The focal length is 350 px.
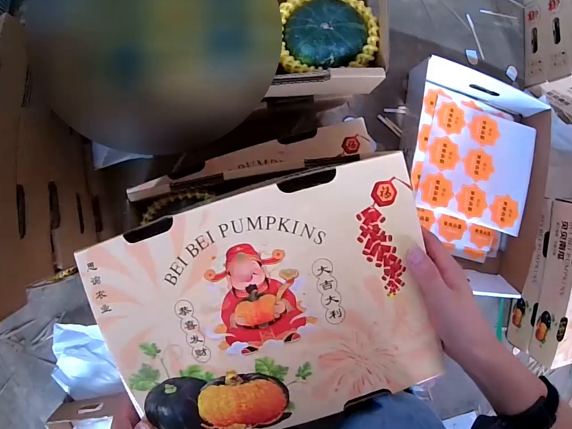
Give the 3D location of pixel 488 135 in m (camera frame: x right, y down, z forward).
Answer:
(0.347, -0.149, 0.521)

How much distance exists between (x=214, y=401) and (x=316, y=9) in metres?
0.376

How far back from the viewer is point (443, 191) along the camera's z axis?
0.537 meters

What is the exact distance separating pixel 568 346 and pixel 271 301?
57.1 cm

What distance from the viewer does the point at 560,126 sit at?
0.546 m

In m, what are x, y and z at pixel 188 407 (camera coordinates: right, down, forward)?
(-0.097, 0.178, 0.282)

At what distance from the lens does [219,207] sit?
0.279 m

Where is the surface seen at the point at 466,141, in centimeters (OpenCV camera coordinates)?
(30.6, -13.6, 53.2)

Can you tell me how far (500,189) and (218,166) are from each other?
1.523 feet

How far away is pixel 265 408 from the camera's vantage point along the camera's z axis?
28.5 centimetres

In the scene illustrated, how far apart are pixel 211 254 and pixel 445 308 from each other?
0.203 meters

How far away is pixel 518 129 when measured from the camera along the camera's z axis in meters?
0.507

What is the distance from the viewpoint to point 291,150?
417 millimetres

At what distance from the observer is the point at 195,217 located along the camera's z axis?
278 mm

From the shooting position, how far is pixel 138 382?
28.0 cm

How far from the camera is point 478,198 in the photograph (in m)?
0.527

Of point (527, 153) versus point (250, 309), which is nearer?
point (250, 309)

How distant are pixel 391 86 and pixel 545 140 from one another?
30.2 cm

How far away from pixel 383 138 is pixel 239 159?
0.267 m
